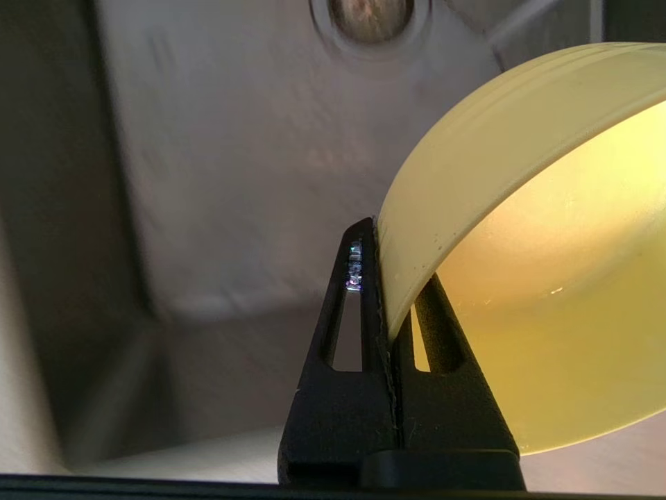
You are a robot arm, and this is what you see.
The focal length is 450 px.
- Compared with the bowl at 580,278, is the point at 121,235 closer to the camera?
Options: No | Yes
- No
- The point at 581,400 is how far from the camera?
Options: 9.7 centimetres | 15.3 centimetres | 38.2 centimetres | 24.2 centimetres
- 15.3 centimetres
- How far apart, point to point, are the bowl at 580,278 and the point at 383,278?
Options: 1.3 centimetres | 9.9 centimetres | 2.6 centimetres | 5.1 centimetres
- 9.9 centimetres
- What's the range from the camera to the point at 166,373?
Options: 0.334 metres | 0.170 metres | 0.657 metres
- 0.334 metres
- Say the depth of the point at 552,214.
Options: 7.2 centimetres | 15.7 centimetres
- 15.7 centimetres
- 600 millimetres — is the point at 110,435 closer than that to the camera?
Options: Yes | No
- Yes
